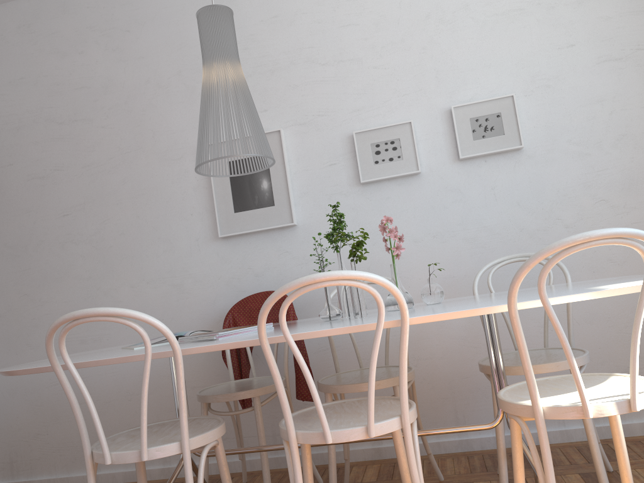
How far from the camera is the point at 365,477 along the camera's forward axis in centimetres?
259

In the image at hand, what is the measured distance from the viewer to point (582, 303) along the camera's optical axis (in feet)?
8.86

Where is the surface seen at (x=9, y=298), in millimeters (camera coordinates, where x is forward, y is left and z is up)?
(3301, 1852, -279)

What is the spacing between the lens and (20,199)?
10.9ft

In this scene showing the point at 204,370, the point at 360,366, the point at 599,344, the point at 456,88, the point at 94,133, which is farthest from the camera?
the point at 94,133

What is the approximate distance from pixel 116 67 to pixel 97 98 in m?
0.21

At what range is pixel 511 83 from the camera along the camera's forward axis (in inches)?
111

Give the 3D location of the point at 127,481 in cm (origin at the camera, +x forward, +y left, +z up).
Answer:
(308, 108, -127)

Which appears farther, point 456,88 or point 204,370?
point 204,370

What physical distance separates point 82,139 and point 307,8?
1.50 meters

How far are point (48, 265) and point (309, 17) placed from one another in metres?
2.06

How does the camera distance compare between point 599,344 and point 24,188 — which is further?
point 24,188

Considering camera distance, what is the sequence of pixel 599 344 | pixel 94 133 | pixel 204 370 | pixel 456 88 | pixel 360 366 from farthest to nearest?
pixel 94 133, pixel 204 370, pixel 456 88, pixel 599 344, pixel 360 366

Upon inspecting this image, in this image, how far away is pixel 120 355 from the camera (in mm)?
1735

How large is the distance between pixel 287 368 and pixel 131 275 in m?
1.15

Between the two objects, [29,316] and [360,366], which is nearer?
[360,366]

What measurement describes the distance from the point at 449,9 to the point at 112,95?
1.94 m

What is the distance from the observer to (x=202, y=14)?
2023 millimetres

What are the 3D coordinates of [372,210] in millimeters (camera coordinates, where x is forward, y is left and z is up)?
(2916, -265, 211)

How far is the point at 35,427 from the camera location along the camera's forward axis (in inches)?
127

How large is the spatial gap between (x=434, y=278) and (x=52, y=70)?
8.35 feet

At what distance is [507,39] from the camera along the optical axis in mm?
2829

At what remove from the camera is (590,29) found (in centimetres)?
275
